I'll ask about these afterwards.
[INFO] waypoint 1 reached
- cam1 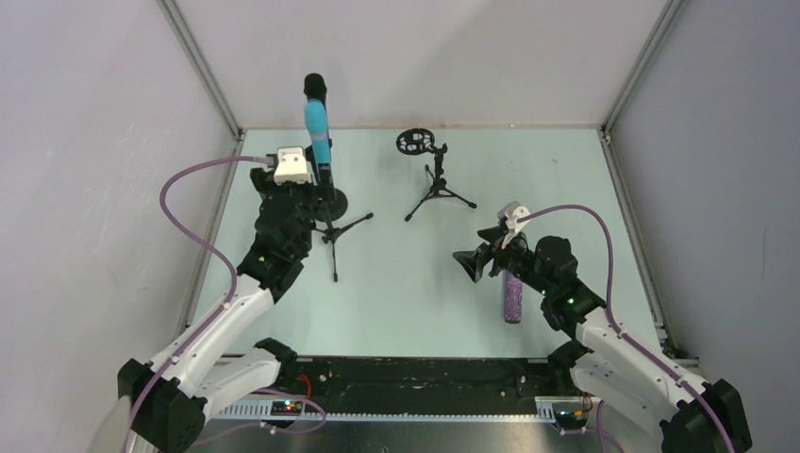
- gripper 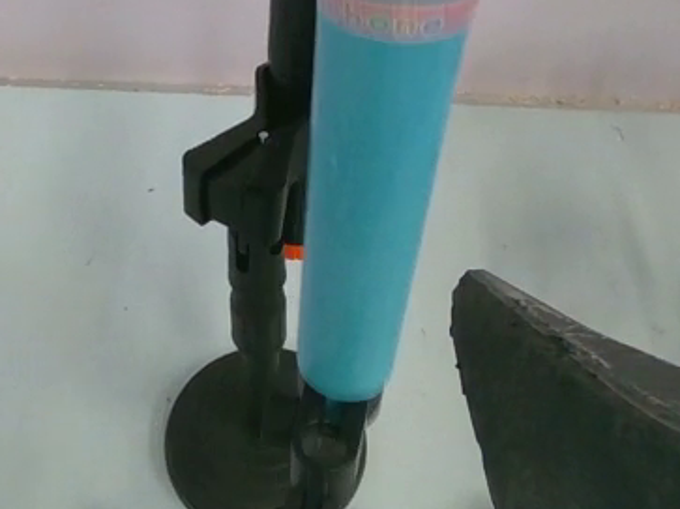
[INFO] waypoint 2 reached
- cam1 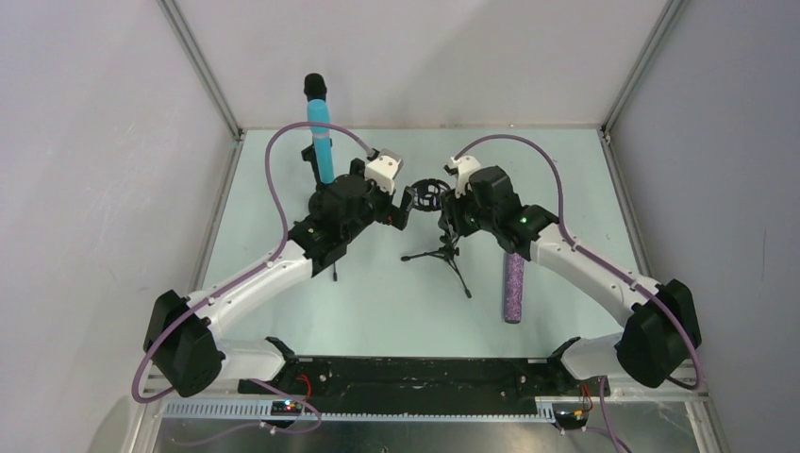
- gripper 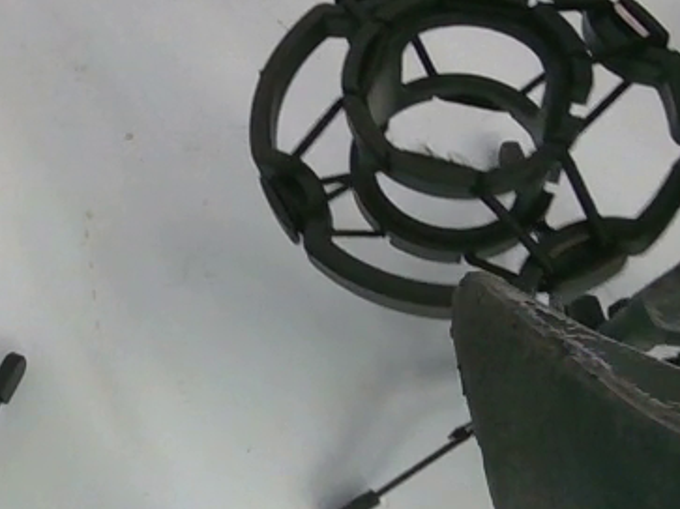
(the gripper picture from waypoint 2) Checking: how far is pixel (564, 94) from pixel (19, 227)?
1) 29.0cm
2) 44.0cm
1
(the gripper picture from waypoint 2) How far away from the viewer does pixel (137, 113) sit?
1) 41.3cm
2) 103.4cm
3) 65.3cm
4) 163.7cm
1
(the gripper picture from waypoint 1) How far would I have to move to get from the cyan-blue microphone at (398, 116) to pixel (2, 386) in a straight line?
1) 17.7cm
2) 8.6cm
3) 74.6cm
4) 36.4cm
4
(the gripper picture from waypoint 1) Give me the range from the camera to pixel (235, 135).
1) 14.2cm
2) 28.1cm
2
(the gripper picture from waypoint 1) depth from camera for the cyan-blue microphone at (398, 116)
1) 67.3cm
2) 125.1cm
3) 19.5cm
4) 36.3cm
3
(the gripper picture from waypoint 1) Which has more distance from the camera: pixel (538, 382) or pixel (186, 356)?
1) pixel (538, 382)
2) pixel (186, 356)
2
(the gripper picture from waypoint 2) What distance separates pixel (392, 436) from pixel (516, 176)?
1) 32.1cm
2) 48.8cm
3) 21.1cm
3
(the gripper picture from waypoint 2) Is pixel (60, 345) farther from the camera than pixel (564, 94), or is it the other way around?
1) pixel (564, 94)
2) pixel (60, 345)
2
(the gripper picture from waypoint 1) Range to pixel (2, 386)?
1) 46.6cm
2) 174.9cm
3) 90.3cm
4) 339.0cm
1
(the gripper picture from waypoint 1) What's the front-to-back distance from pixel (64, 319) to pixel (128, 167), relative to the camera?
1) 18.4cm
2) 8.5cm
2
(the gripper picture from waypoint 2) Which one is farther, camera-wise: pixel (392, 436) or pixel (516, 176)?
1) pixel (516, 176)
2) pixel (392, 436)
2
